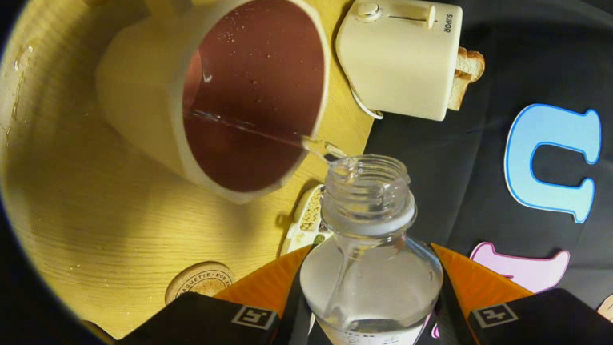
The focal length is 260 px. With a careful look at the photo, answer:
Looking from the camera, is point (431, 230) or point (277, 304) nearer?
point (277, 304)

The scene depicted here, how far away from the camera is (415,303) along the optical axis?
0.287ft

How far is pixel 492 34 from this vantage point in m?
0.510

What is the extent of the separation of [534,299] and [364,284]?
0.217ft

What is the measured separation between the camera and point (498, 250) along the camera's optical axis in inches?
17.71

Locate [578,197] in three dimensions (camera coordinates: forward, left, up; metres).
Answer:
(0.369, -0.623, -0.104)

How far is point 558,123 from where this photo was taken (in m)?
0.408

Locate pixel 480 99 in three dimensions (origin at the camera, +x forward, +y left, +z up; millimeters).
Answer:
(509, -415, 197)

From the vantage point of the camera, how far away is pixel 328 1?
0.897 feet

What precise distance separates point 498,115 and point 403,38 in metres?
0.411

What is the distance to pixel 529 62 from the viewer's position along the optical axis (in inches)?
17.91

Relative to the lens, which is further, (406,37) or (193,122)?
(406,37)

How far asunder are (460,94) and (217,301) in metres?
0.416

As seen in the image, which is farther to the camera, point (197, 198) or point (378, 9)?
point (378, 9)

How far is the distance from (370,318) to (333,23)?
0.371 meters

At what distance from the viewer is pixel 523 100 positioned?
18.02 inches

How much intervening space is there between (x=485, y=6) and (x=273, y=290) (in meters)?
0.999

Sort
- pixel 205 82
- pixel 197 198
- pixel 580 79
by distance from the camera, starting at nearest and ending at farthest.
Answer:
1. pixel 205 82
2. pixel 197 198
3. pixel 580 79

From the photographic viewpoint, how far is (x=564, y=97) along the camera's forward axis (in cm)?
40.2

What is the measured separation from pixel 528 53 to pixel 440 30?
536mm

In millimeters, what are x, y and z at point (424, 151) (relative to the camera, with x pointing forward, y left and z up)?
(551, -266, 51)

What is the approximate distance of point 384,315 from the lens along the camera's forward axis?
0.290ft

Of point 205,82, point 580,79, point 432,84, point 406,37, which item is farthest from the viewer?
point 580,79
